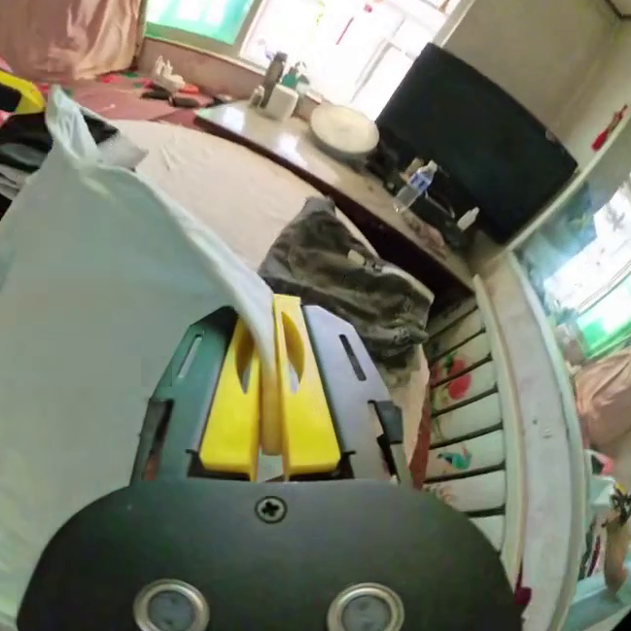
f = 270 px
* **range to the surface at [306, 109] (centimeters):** 123.9
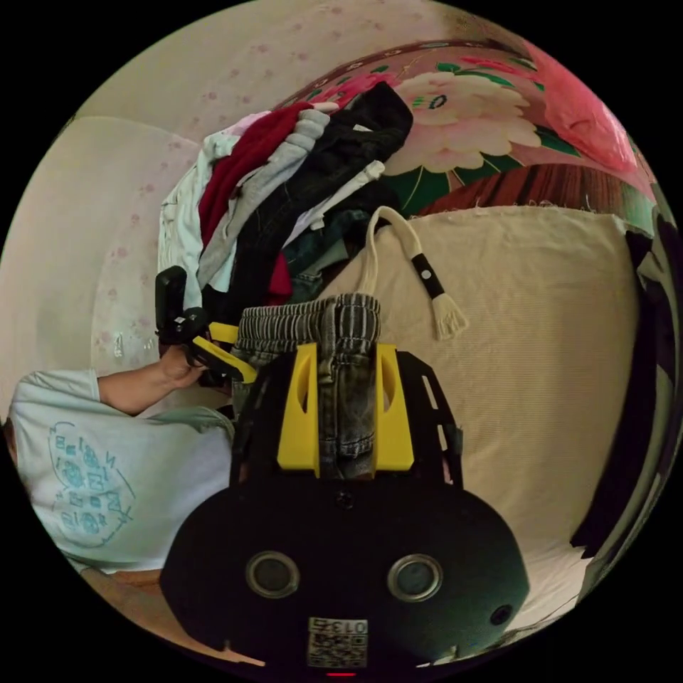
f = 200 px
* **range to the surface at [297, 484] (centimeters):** 4.8
